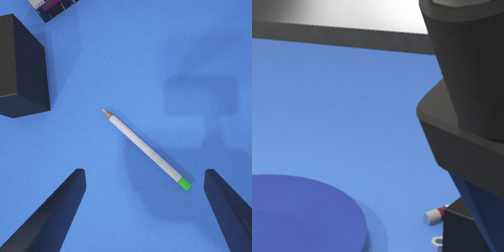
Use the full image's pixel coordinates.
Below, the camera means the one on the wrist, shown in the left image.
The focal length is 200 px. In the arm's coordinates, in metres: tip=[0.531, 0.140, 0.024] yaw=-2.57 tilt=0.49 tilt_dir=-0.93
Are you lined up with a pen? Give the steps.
Pen: pixel (148, 151)
Going straight down, the gripper lands at: (147, 171)
Offset right in the picture ≈ 0.002 m
Offset up in the picture ≈ 0.021 m
Picture right, in the arm's axes = (cos(yaw), sin(yaw)) = (cos(-2.57), sin(-2.57)) = (-0.841, -0.541)
Picture up, in the arm's axes = (-sin(yaw), cos(yaw)) = (0.541, -0.841)
Move = offset right × picture right + offset up × picture up = 0.002 × (-0.841, -0.541) + 0.021 × (0.541, -0.841) = (0.010, -0.019) m
Goal = tip + move = (0.531, 0.140) + (0.010, -0.019) = (0.541, 0.121) m
Length of the move = √(0.010² + (-0.019)²) = 0.021 m
Lined up (within 0.02 m)? 0.021 ≥ 0.02, so no
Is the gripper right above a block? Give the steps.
Block: pixel (21, 70)
Going straight down, the gripper lands at: (147, 171)
Offset right in the picture ≈ -0.116 m
Offset up in the picture ≈ 0.092 m
Picture right, in the arm's axes = (cos(yaw), sin(yaw)) = (cos(-2.57), sin(-2.57)) = (-0.841, -0.541)
Picture up, in the arm's axes = (-sin(yaw), cos(yaw)) = (0.541, -0.841)
Move = offset right × picture right + offset up × picture up = -0.116 × (-0.841, -0.541) + 0.092 × (0.541, -0.841) = (0.147, -0.015) m
Goal = tip + move = (0.531, 0.140) + (0.147, -0.015) = (0.678, 0.125) m
Length of the move = √(0.147² + (-0.015)²) = 0.148 m
Lined up (within 0.02 m)? 0.148 ≥ 0.02, so no
